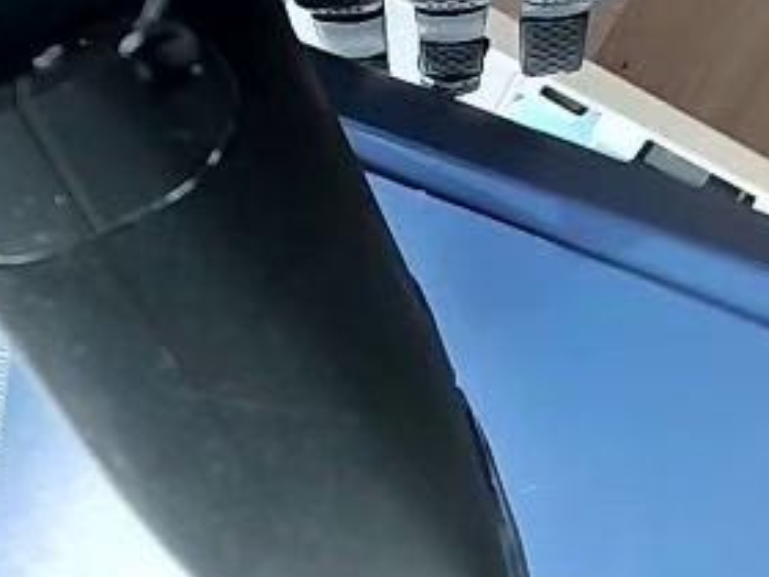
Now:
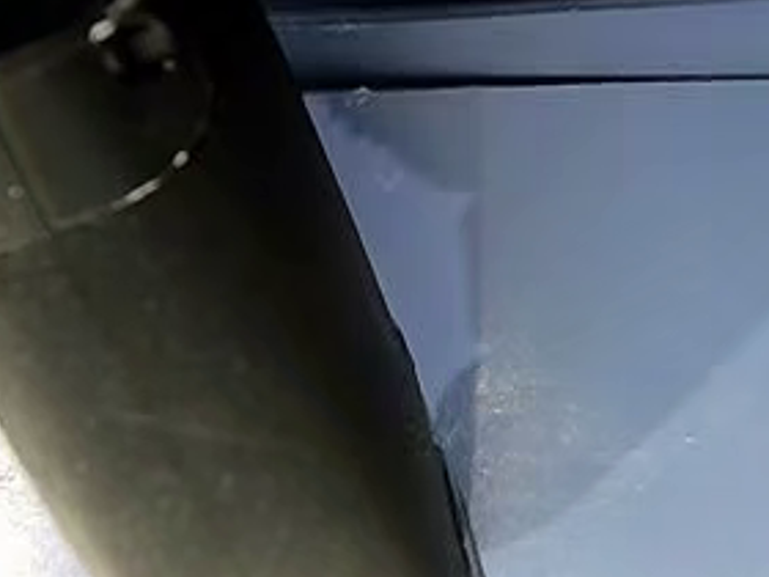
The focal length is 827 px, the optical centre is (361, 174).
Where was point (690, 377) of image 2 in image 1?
hidden
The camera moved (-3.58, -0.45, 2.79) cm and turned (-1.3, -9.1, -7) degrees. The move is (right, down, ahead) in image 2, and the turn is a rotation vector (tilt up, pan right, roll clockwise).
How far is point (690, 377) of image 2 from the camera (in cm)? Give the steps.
Match in image 1: hidden, so can't triangulate
Depth by eye: about 10.1 cm
